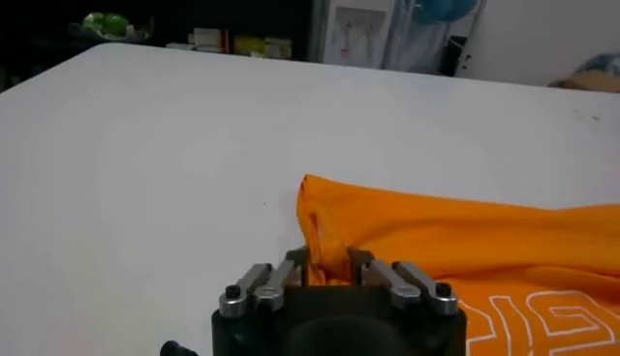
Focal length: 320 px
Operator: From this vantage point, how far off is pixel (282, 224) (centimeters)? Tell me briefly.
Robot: The distance from the camera to pixel (282, 224) is 25.1 centimeters.
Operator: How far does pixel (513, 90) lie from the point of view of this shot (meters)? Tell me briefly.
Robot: The distance from the camera to pixel (513, 90) is 0.614 meters.
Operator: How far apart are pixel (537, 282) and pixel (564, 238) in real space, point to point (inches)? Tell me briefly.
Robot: Going straight from pixel (537, 282) to pixel (564, 238) covers 1.9 inches.
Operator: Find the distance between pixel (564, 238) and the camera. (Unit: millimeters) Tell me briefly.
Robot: Looking through the camera, pixel (564, 238) is about 264 millimeters away.
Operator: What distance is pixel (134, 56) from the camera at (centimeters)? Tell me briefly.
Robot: From where the picture was taken, pixel (134, 56) is about 52.5 centimeters away.
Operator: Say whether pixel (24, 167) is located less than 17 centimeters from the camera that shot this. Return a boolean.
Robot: False
